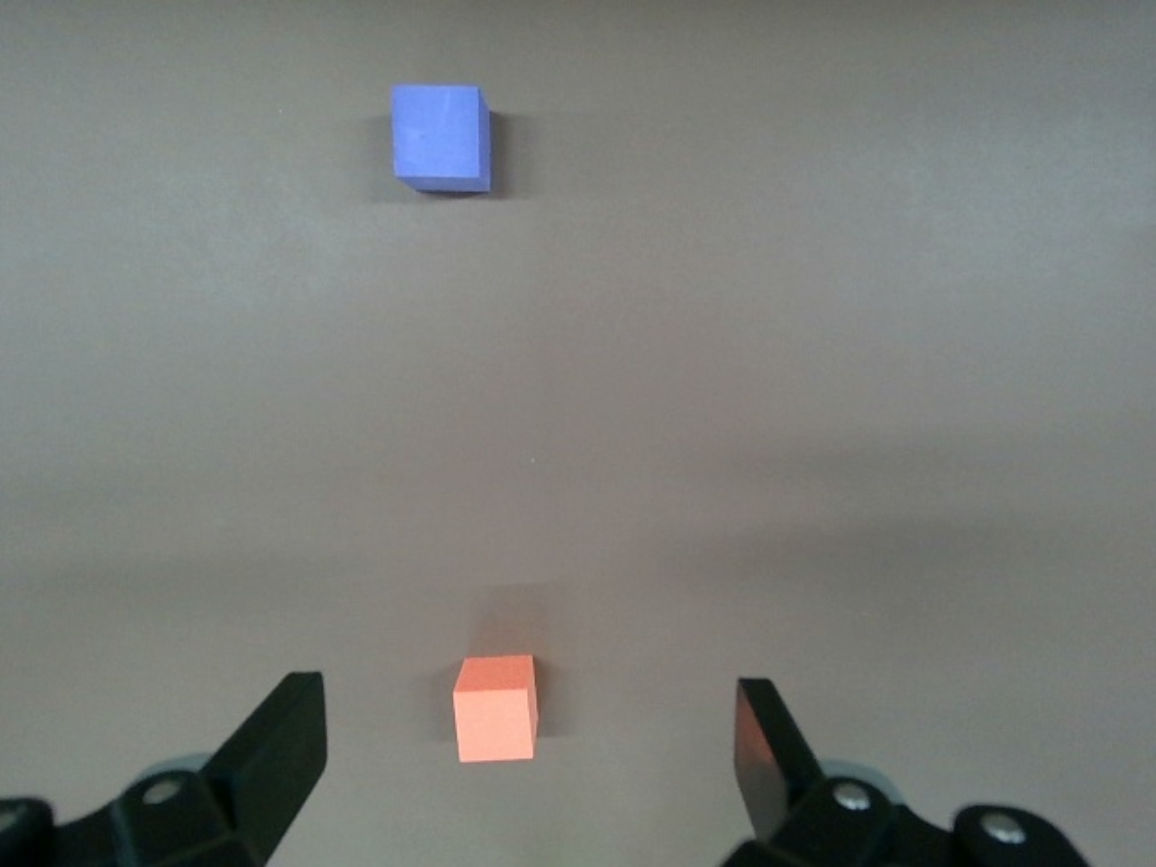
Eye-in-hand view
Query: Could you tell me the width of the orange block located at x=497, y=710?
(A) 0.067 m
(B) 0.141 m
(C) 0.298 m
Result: A
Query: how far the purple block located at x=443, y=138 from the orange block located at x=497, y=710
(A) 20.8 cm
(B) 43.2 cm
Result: B
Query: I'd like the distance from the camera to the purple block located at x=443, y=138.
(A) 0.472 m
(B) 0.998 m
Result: A
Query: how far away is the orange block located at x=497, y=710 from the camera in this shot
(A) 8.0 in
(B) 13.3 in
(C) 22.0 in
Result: C
